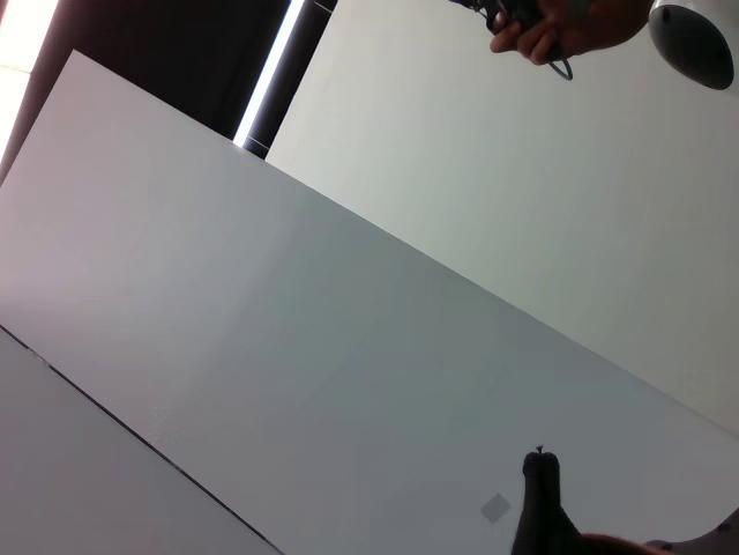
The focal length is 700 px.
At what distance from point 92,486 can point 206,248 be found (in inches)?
11.76

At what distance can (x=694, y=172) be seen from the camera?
6.008 feet

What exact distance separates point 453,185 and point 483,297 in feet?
4.548

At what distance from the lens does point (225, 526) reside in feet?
2.626

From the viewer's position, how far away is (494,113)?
2024 millimetres

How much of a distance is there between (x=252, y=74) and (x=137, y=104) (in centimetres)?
240.7

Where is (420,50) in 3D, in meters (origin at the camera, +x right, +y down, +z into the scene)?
(0.178, -0.694, 2.130)

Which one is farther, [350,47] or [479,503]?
[350,47]

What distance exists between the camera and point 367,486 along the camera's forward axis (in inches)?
29.69

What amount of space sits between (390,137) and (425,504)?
1.575 m

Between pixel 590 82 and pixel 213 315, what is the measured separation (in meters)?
1.485

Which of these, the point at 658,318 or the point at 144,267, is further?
the point at 658,318

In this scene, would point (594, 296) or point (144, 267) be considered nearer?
point (144, 267)

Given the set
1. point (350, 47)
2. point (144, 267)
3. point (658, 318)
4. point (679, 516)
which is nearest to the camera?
point (679, 516)

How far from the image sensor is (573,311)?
1.928 metres

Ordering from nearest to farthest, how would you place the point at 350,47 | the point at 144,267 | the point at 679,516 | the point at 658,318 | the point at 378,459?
the point at 679,516
the point at 378,459
the point at 144,267
the point at 658,318
the point at 350,47

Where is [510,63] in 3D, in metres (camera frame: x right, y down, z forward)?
(0.424, -0.620, 2.016)

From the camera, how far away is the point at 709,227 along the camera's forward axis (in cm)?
180.9

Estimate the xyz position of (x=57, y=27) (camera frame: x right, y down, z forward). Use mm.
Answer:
(-1015, -845, 2368)

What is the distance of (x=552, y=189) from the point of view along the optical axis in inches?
77.04

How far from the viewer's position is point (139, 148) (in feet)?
2.865

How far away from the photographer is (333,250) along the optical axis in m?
0.778

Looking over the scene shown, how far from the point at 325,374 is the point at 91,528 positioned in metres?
0.300
